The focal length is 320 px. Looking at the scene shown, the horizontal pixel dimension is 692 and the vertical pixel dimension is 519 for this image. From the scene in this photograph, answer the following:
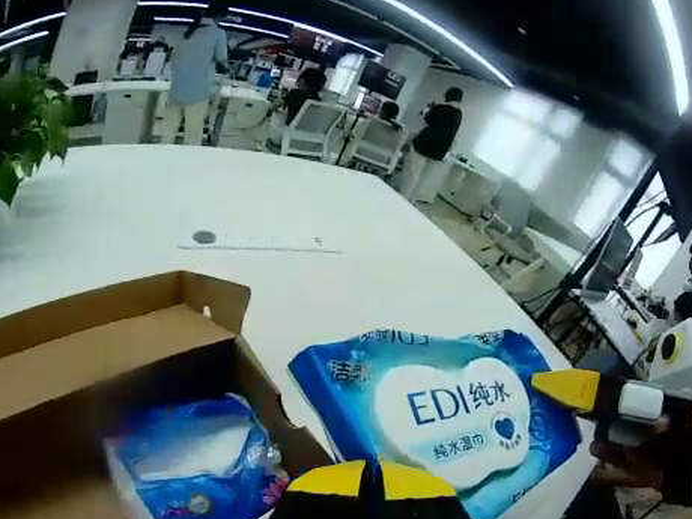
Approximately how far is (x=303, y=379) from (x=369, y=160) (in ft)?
10.663

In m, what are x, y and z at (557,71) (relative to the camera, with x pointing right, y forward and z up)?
(2.685, 3.023, 2.726)

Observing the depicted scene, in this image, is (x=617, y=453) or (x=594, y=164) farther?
(x=594, y=164)

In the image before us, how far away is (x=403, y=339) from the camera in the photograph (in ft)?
0.502

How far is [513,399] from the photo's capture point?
15.5 cm

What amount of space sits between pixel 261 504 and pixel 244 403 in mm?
81

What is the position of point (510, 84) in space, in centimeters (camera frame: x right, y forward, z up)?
(247.4, 401.5, 292.4)

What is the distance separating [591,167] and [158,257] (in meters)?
4.739

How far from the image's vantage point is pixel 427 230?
91.3 centimetres

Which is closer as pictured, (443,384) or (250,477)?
(443,384)

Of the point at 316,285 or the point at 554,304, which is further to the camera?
the point at 554,304

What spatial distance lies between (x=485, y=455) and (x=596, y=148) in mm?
4818

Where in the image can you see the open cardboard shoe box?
(74, 322)

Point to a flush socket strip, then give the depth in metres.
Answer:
[254,239], 0.538 metres

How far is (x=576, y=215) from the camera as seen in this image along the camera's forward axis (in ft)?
11.310

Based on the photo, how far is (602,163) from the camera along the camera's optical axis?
3120mm

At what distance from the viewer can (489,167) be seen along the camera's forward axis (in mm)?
4332

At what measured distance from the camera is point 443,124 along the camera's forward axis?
2971 mm

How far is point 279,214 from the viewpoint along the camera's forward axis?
65.2 cm
